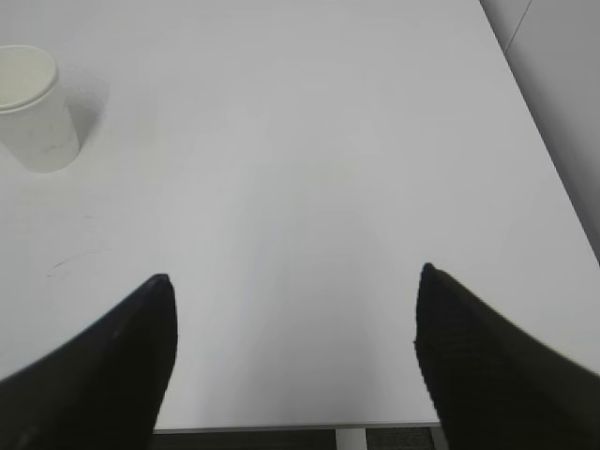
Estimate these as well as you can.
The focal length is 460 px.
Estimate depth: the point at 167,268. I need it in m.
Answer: 0.366 m from the camera.
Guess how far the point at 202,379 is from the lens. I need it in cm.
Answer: Roughly 32.0 cm.
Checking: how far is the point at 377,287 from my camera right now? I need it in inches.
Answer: The point at 377,287 sits about 14.5 in away.
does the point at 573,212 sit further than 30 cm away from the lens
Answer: Yes
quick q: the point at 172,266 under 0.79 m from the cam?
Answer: Yes
